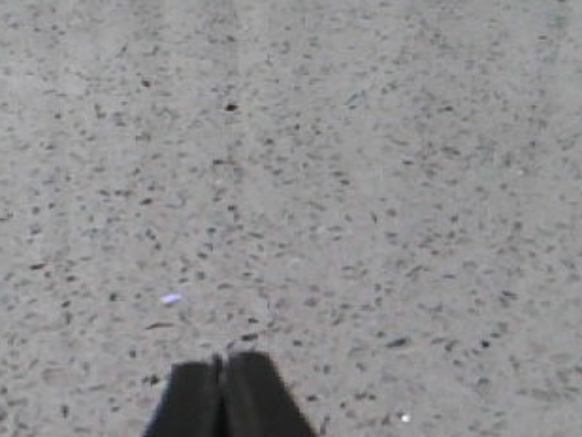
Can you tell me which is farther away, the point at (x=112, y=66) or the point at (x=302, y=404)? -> The point at (x=112, y=66).
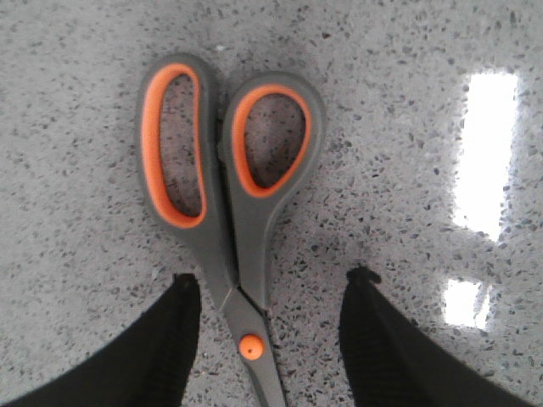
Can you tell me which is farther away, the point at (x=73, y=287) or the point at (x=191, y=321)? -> The point at (x=73, y=287).
